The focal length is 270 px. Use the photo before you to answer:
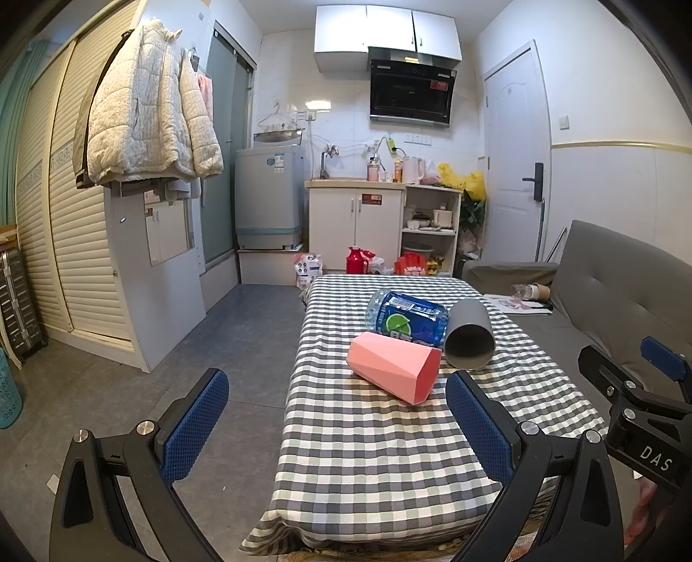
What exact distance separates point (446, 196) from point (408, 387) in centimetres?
222.5

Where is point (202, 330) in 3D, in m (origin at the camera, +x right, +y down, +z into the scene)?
(-0.776, 0.202, 1.398)

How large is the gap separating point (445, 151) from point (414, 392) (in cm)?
248.3

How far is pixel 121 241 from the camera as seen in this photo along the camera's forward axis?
0.791m

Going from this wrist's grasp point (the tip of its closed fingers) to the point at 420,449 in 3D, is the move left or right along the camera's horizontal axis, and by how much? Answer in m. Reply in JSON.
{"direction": "right", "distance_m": 0.080}

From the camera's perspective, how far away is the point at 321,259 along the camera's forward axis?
1980 millimetres

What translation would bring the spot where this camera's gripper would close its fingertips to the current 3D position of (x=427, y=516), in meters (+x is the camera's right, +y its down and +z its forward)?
(0.071, 0.137, 0.015)

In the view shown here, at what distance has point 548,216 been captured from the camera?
3.880ft

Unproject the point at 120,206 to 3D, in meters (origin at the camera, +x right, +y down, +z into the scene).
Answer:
(-0.855, -0.354, 0.752)

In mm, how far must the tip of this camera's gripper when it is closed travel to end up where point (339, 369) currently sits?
209

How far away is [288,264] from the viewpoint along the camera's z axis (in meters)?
2.033

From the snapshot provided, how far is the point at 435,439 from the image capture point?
0.728 feet

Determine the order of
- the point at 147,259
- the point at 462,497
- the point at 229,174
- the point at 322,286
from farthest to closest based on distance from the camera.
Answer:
the point at 229,174
the point at 147,259
the point at 322,286
the point at 462,497

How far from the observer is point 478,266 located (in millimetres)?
1089

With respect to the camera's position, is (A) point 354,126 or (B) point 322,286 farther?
(A) point 354,126

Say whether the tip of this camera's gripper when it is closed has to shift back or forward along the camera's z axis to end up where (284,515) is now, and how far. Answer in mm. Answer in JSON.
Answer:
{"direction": "forward", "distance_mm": 21}

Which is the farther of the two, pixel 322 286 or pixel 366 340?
pixel 322 286

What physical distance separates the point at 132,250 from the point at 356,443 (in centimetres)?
113.8

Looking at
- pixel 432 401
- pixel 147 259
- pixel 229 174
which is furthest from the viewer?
pixel 229 174

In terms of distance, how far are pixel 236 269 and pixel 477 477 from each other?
84.38 inches

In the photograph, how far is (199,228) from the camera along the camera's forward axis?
4.734ft

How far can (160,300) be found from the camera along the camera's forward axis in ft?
3.599

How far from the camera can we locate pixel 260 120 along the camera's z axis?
2047mm

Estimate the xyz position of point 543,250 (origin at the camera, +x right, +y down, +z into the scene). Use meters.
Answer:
(1.274, -0.278, 1.259)

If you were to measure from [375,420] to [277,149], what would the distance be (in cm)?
193.8

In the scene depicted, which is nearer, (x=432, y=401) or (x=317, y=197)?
(x=432, y=401)

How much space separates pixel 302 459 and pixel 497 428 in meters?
0.193
